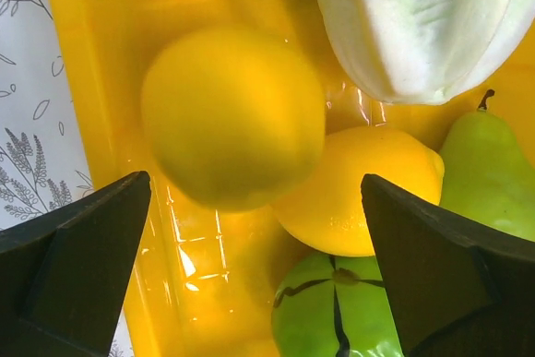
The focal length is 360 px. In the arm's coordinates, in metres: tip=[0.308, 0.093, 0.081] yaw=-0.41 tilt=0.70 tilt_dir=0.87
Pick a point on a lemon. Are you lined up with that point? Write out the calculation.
Lemon: pixel (322, 213)
Spot straight below the gripper: (231, 148)
Offset right in the picture ≈ 0.034 m
Offset up in the picture ≈ -0.020 m
Picture right, in the arm's axes = (cos(yaw), sin(yaw)) = (cos(-0.41), sin(-0.41)) = (0.917, -0.399)
Picture up, in the arm's axes = (-sin(yaw), cos(yaw)) = (0.399, 0.917)
Move = offset right × picture right + offset up × picture up = 0.034 × (0.917, -0.399) + (-0.020) × (0.399, 0.917) = (0.023, -0.032) m
Goal = tip + move = (0.308, 0.093) + (0.023, -0.032) = (0.331, 0.061) m
Distance to move = √(0.023² + (-0.032)²) = 0.039 m
Lined up (within 0.02 m)? 0.039 ≥ 0.02, so no
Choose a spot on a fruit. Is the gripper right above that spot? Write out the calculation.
Fruit: pixel (332, 311)
Spot straight below the gripper: (231, 148)
Offset right in the picture ≈ 0.037 m
Offset up in the picture ≈ -0.068 m
Picture right, in the arm's axes = (cos(yaw), sin(yaw)) = (cos(-0.41), sin(-0.41)) = (0.917, -0.399)
Picture up, in the arm's axes = (-sin(yaw), cos(yaw)) = (0.399, 0.917)
Move = offset right × picture right + offset up × picture up = 0.037 × (0.917, -0.399) + (-0.068) × (0.399, 0.917) = (0.007, -0.077) m
Goal = tip + move = (0.308, 0.093) + (0.007, -0.077) = (0.315, 0.016) m
Distance to move = √(0.007² + (-0.077)²) = 0.077 m
Lined up (within 0.02 m)? 0.077 ≥ 0.02, so no
